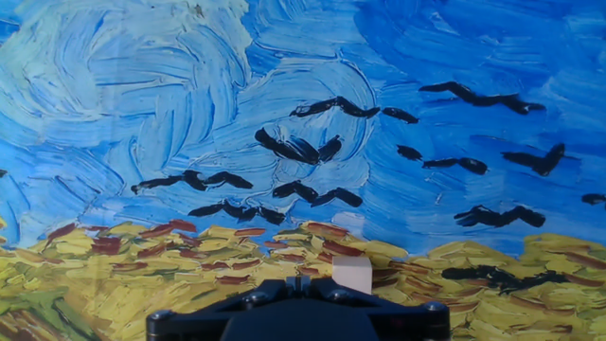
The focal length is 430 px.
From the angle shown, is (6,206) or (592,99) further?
(6,206)

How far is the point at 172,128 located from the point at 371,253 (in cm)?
19.4

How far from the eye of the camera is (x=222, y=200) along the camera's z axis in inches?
14.05

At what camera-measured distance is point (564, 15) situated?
13.19 inches

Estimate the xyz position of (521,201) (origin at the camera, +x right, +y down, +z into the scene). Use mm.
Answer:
(172, 28, 343)

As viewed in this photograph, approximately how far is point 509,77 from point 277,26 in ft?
0.62

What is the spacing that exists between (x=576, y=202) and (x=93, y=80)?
40.5cm

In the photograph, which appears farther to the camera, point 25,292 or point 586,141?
point 25,292

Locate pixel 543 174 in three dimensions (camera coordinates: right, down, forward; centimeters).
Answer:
(18.8, 0.6, 34.1)

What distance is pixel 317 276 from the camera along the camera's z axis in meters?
0.35

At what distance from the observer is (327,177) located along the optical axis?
35.1 centimetres

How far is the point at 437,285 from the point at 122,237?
0.870 ft

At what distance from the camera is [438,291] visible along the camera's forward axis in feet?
1.14

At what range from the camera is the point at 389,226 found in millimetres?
350

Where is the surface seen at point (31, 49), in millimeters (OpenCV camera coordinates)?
(-231, -98, 360)

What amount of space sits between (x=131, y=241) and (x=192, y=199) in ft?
0.21

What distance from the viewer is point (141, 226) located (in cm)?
36.2

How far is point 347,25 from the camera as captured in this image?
34.5 cm

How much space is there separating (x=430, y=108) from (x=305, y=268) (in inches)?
6.52

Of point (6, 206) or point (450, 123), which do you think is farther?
point (6, 206)

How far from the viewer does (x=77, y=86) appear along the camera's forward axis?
1.180ft
